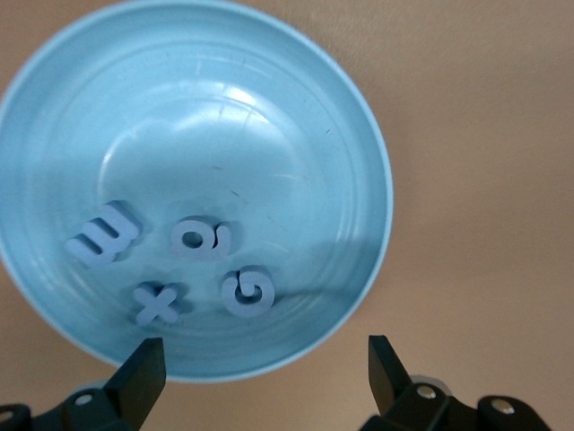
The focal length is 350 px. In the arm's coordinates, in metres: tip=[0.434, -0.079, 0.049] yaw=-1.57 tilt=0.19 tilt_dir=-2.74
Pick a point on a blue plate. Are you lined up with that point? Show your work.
Blue plate: pixel (296, 118)
Spot straight below the gripper: (264, 295)
Gap right in the picture ≈ 0.020 m
Gap up in the picture ≈ 0.101 m
Picture right, in the arm's axes = (cos(yaw), sin(yaw)) = (cos(-1.57), sin(-1.57)) = (0.001, -1.000)
Picture up, in the arm's axes = (-sin(yaw), cos(yaw)) = (1.000, 0.001)
Move = gap right × picture right + gap up × picture up = 0.020 × (0.001, -1.000) + 0.101 × (1.000, 0.001) = (0.101, -0.020) m
Goal = tip + move = (0.434, -0.079) + (0.101, -0.020) = (0.535, -0.099) m
Length of the move = √(0.101² + (-0.020)²) = 0.103 m
Lined up (within 0.02 m)? 0.103 ≥ 0.02, so no
